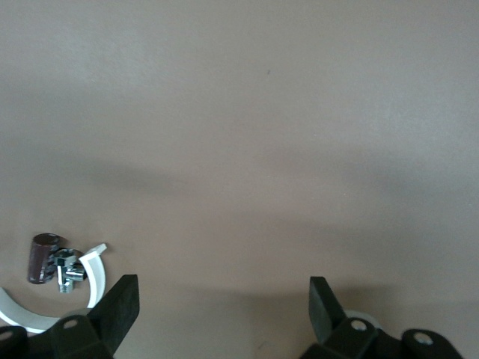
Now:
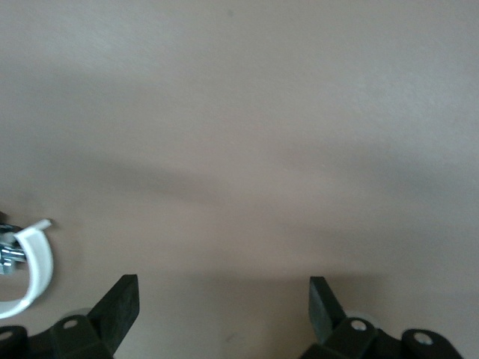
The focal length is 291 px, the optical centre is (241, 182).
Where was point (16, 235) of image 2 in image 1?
[81, 259]
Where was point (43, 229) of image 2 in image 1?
[100, 253]
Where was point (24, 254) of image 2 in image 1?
[83, 275]
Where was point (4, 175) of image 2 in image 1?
[69, 206]
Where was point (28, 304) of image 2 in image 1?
hidden
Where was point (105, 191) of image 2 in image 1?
[156, 219]
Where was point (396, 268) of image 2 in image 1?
[402, 279]
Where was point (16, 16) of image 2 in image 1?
[91, 77]
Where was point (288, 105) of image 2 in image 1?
[313, 147]
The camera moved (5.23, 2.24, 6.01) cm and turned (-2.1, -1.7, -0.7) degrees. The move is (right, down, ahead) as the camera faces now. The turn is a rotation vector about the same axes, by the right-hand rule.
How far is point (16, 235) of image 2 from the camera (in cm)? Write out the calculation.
In image 1: (81, 259)
Lens distortion: small
Without the rotation = (81, 259) rotated by (2.1, 1.7, 0.7) degrees = (93, 245)
Shift in x = 93 - 16 = 77 px
Pixels from centre = 93 - 241 = -148 px
Depth = (focal length · move right - pixels from centre · move ahead) / shift = (291 · 5.23 - (-148) · 6.01) / 77 = (1521.93 - (-889.48)) / 77 = 2411.41 / 77 = 31.3 cm
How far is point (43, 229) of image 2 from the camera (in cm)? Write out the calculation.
In image 1: (100, 253)
Lens distortion: small
Without the rotation = (100, 253) rotated by (2.1, 1.7, 0.7) degrees = (111, 239)
Shift in x = 111 - 43 = 68 px
Pixels from centre = 111 - 241 = -130 px
Depth = (focal length · move right - pixels from centre · move ahead) / shift = (291 · 5.23 - (-130) · 6.01) / 68 = (1521.93 - (-781.3)) / 68 = 2303.23 / 68 = 33.9 cm
